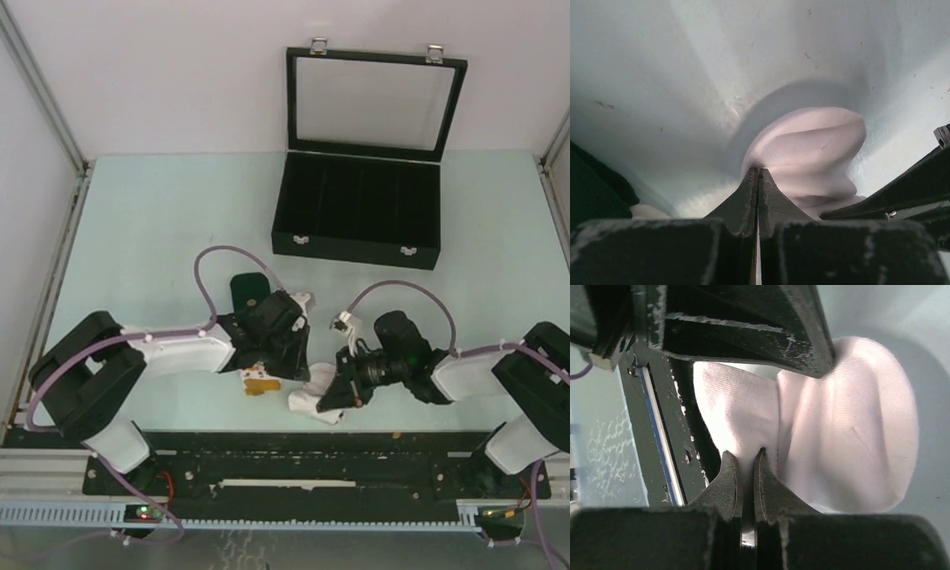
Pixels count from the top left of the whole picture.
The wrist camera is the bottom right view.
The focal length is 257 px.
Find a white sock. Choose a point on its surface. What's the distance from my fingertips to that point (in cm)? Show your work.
Where the fingertips would meet: pixel (749, 456), depth ≈ 14.9 cm
White sock: pixel (843, 415), depth ≈ 11.9 cm
Ahead = object depth - fingertip depth = 11.9 - 14.9 = -3.0 cm
Right of the fingertips ≈ 4.4 cm
Down from the fingertips ≈ -2.3 cm
Total distance = sqrt(ahead^2 + right^2 + down^2) = sqrt((-3.0)^2 + 4.4^2 + (-2.3)^2) = 5.8 cm
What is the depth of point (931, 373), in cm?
10.3
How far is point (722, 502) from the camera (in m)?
0.079
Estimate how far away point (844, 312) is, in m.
0.129
